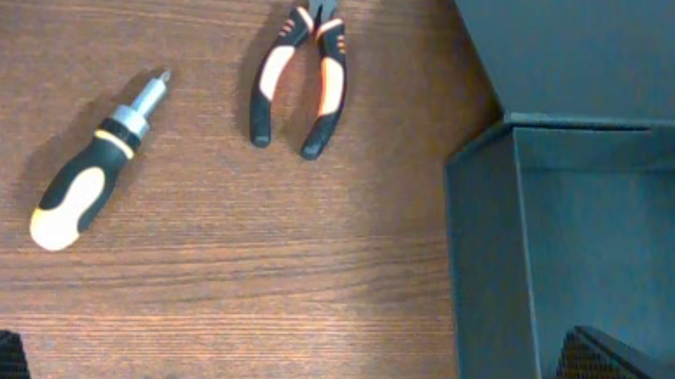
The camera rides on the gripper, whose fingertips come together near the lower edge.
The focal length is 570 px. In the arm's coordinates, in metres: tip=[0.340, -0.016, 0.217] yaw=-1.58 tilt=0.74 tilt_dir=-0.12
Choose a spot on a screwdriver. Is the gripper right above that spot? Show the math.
Screwdriver: at (95, 163)
Where the gripper would land: (250, 332)
Gap right in the image ~ -0.085 m
Gap up in the image ~ 0.085 m
Image right, in the arm's axes = (cos(yaw), sin(yaw)) = (cos(-1.58), sin(-1.58)) = (-0.009, -1.000)
Image up, in the arm's axes = (-sin(yaw), cos(yaw)) = (1.000, -0.009)
Move = gap right * image right + gap up * image up = -0.085 * (-0.009, -1.000) + 0.085 * (1.000, -0.009) = (0.086, 0.084) m
New position = tip + move = (0.340, -0.016) + (0.086, 0.084) = (0.426, 0.068) m
Distance to move = sqrt(0.086**2 + 0.084**2) = 0.120 m
Lined up (within 0.02 m)? 0.120 >= 0.02, so no
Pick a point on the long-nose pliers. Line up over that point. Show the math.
Long-nose pliers: at (332, 79)
Where the gripper would land: (250, 332)
Gap right in the image ~ 0.043 m
Gap up in the image ~ 0.144 m
Image right, in the arm's axes = (cos(yaw), sin(yaw)) = (cos(-1.58), sin(-1.58)) = (-0.009, -1.000)
Image up, in the arm's axes = (-sin(yaw), cos(yaw)) = (1.000, -0.009)
Move = gap right * image right + gap up * image up = 0.043 * (-0.009, -1.000) + 0.144 * (1.000, -0.009) = (0.144, -0.044) m
New position = tip + move = (0.340, -0.016) + (0.144, -0.044) = (0.484, -0.060) m
Distance to move = sqrt(0.144**2 + (-0.044)**2) = 0.151 m
Lined up before moving (within 0.02 m)? 0.151 >= 0.02, so no
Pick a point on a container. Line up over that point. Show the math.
Container: at (644, 20)
Where the gripper would land: (250, 332)
Gap right in the image ~ 0.233 m
Gap up in the image ~ 0.186 m
Image right, in the arm's axes = (cos(yaw), sin(yaw)) = (cos(-1.58), sin(-1.58)) = (-0.009, -1.000)
Image up, in the arm's axes = (-sin(yaw), cos(yaw)) = (1.000, -0.009)
Move = gap right * image right + gap up * image up = 0.233 * (-0.009, -1.000) + 0.186 * (1.000, -0.009) = (0.184, -0.235) m
New position = tip + move = (0.340, -0.016) + (0.184, -0.235) = (0.524, -0.251) m
Distance to move = sqrt(0.184**2 + (-0.235)**2) = 0.298 m
Lined up before moving (within 0.02 m)? 0.298 >= 0.02, so no
